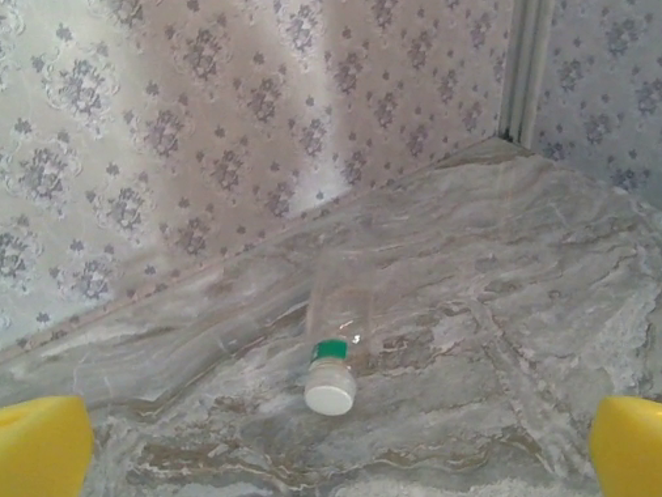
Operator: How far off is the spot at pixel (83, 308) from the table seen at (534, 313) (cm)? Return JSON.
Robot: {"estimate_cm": 46.7}
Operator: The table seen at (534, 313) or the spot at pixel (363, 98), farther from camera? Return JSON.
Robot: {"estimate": "spot at pixel (363, 98)"}
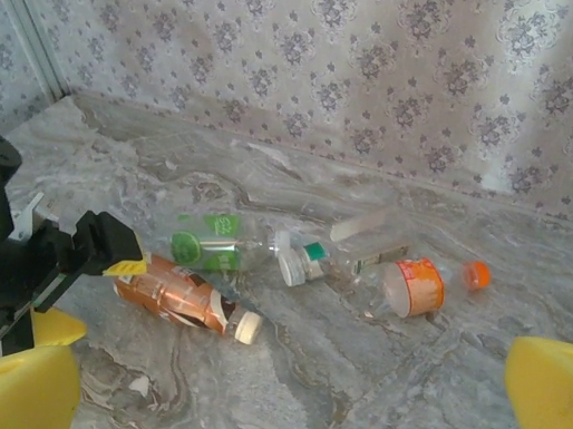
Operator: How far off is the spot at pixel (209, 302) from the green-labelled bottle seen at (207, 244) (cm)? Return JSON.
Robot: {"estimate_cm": 7.5}
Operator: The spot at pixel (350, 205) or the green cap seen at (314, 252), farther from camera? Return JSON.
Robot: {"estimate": "spot at pixel (350, 205)"}
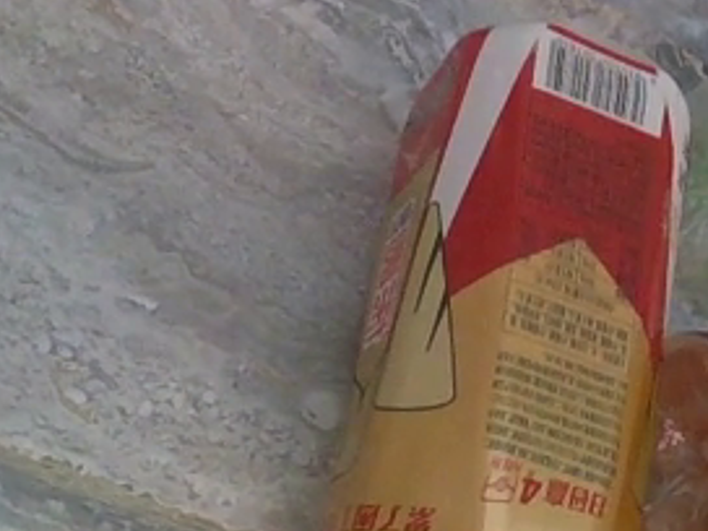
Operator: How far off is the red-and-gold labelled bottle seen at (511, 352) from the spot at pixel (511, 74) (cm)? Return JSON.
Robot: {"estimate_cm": 7.0}
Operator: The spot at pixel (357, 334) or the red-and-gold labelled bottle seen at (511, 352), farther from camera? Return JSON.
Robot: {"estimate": "spot at pixel (357, 334)"}
